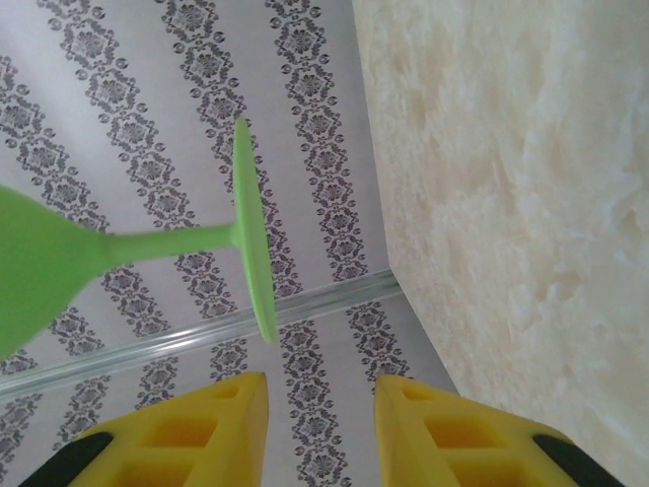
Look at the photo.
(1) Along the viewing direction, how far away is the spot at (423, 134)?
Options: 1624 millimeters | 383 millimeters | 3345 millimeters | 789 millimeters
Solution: 383 millimeters
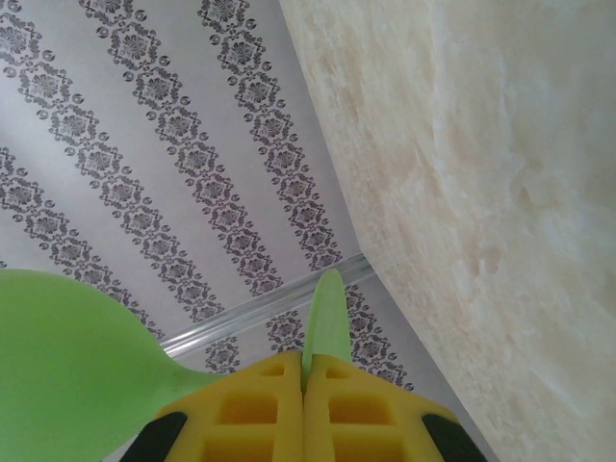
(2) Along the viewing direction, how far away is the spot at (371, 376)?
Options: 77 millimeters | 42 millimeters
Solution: 77 millimeters
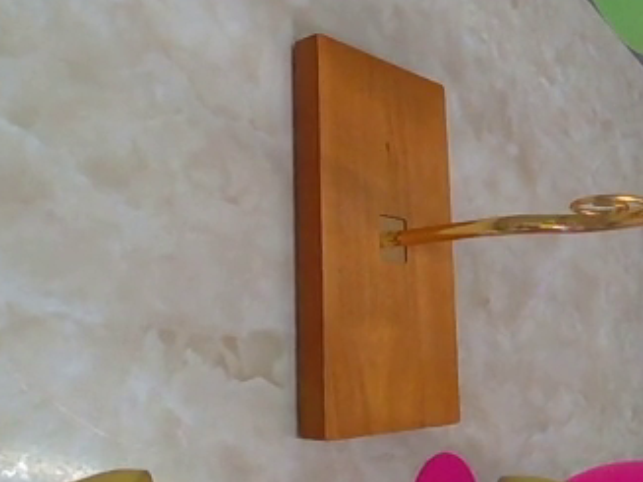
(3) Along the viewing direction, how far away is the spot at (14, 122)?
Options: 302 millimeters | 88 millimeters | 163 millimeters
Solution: 302 millimeters
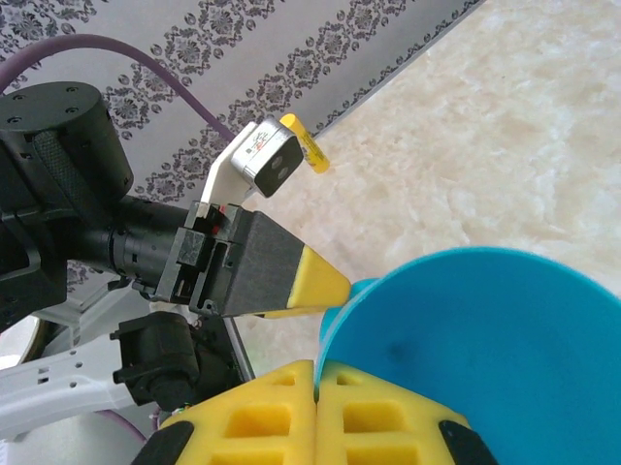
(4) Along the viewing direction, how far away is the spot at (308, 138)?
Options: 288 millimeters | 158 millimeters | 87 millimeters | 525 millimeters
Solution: 525 millimeters
